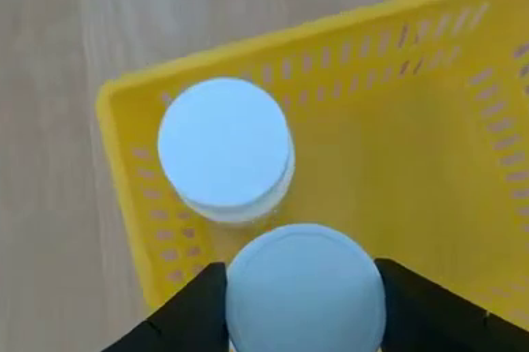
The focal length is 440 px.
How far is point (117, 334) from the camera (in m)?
0.18
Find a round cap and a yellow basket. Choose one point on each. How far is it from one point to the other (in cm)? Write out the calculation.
Round cap: pixel (304, 296), depth ≈ 9.0 cm
Yellow basket: pixel (468, 160), depth ≈ 18.2 cm
Gap across the image ≈ 8.6 cm
Depth gap = 18.2 − 9.0 = 9.2 cm
Straight-line distance = √(gap across the image² + depth gap²) = √(8.6² + 9.2²) = 12.6 cm
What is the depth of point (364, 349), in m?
0.09
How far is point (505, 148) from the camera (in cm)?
16.9
